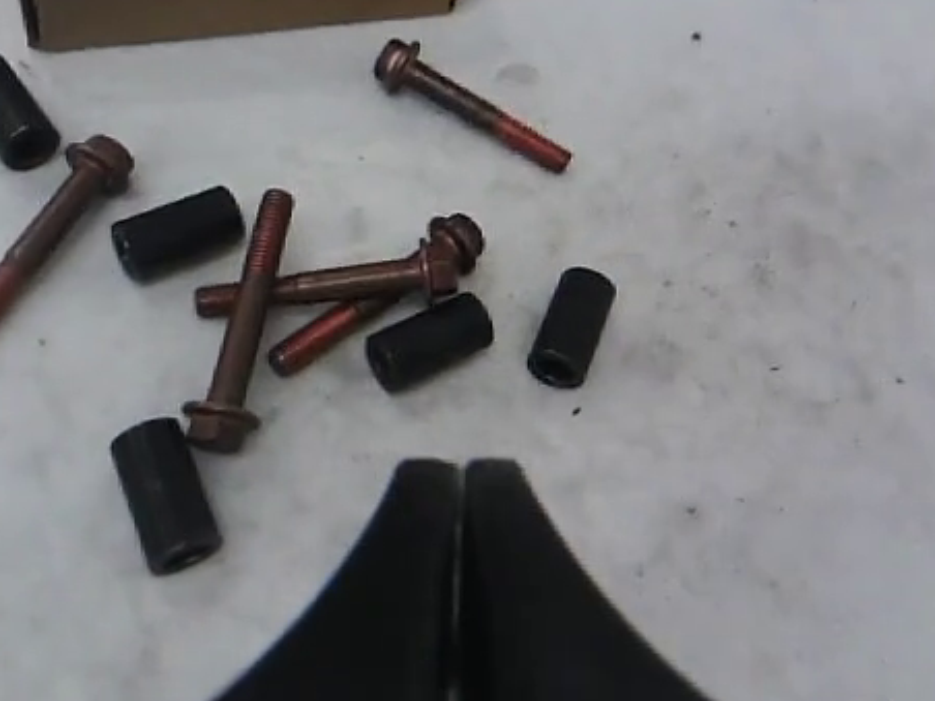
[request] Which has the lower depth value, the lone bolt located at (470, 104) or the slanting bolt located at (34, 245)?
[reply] slanting bolt
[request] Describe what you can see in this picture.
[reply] Several copper-brown flanged bolts and black cylindrical sleeves lie scattered on a smudged whitish surface, with the edge of a brown box at the top and my dark gripper fingers at the bottom.
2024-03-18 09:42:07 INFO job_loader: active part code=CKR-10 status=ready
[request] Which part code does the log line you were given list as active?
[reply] The active part code is CKR-10.
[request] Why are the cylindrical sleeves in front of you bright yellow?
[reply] They're black, not yellow.
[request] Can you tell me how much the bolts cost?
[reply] No, I can't tell their price from a photo.
